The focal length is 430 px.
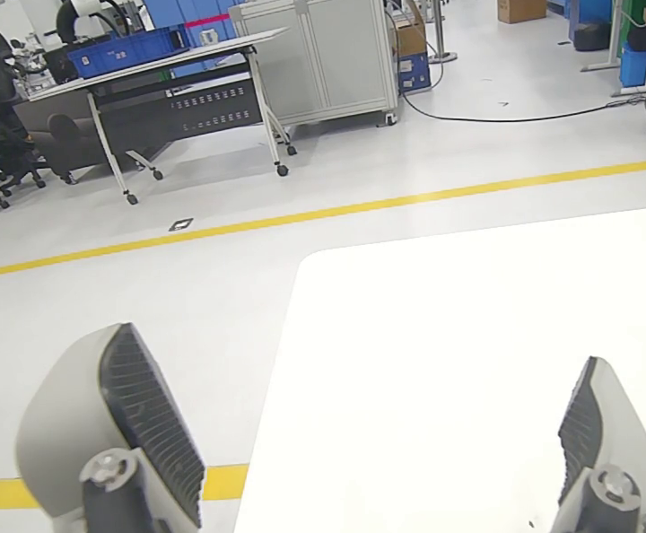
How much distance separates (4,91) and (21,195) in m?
0.77

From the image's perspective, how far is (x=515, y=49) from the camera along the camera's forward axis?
13.219 ft

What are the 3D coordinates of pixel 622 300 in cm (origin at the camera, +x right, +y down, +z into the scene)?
(27.9, 2.8, 36.8)

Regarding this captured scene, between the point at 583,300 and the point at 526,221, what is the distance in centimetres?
151.4

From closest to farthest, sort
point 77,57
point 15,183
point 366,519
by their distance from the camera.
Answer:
point 366,519 → point 77,57 → point 15,183

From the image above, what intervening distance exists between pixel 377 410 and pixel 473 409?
0.259 ft

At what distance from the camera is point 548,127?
8.082ft

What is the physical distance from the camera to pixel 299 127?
3.50 m

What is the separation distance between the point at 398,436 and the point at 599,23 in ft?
15.39

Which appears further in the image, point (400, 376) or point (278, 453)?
point (400, 376)

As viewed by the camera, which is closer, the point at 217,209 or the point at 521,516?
the point at 521,516

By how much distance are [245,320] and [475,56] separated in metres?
3.65

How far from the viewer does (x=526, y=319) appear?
380 mm

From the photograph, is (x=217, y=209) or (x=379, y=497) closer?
(x=379, y=497)

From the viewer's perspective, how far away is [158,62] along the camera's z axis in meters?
2.59

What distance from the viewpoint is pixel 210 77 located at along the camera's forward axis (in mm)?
2793

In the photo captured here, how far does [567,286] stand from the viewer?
1.313 feet

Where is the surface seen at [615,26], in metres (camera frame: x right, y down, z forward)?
(2.110, -1.761, 3.074)

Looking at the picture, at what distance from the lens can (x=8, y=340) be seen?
2050mm

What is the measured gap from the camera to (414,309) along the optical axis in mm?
431

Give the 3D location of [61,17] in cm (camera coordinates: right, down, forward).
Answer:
(-177.2, -168.0, 333.6)

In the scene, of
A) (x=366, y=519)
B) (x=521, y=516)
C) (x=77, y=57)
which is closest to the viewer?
(x=521, y=516)

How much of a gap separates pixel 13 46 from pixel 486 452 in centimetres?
451.3
